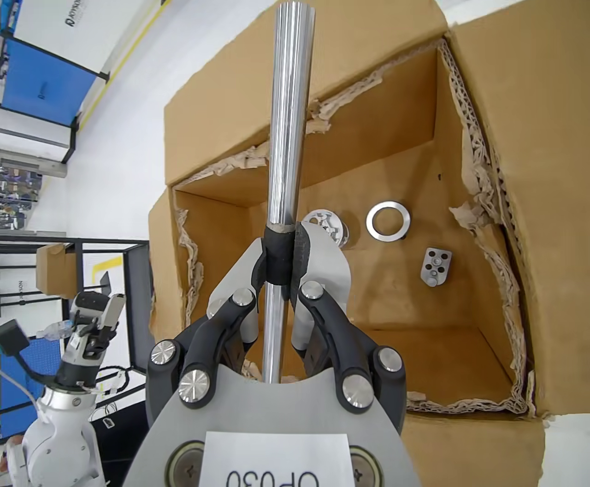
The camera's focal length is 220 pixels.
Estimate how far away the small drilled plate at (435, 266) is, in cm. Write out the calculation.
True size ~ 4.4 cm
Edges: (430, 286), (440, 249)
Size in the image = sqrt((440 - 430)**2 + (286 - 249)**2) = 38 px
Depth = focal length * true size / size in the image = 220 * 4.4 / 38 = 25.5 cm
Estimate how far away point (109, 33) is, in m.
2.230
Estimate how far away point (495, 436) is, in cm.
10.7
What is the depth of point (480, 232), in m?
0.124
